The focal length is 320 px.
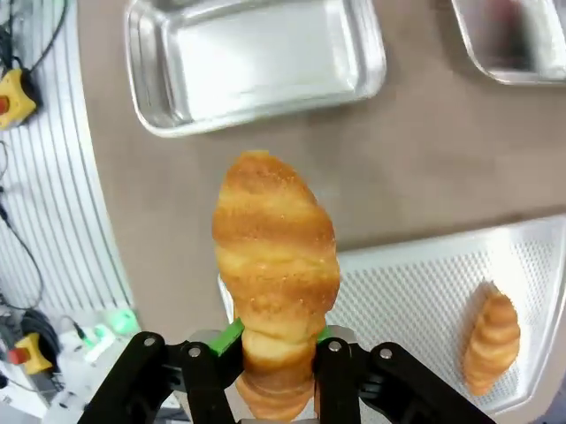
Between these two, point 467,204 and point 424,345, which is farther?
point 424,345

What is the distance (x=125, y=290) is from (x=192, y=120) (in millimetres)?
356

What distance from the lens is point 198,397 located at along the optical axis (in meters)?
0.077

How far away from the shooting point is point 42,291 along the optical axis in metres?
0.513

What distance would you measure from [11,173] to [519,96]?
30.87 inches

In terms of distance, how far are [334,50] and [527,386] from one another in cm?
52.4

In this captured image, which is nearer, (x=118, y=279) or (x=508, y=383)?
(x=508, y=383)

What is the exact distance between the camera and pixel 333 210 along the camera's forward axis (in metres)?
0.285

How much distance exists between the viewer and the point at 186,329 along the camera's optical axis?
1.090 ft

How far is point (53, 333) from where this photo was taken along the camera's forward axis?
527 millimetres

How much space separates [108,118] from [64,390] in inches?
16.25

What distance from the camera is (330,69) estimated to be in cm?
24.8

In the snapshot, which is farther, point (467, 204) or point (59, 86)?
point (59, 86)

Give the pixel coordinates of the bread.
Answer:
(275, 255)

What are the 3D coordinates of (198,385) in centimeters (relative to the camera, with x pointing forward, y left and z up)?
(8.2, 2.5, -4.8)

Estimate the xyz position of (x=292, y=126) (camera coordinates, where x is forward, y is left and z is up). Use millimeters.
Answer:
(267, -7, 78)

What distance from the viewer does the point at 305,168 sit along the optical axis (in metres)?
0.277

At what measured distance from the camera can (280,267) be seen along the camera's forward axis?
10.4 cm
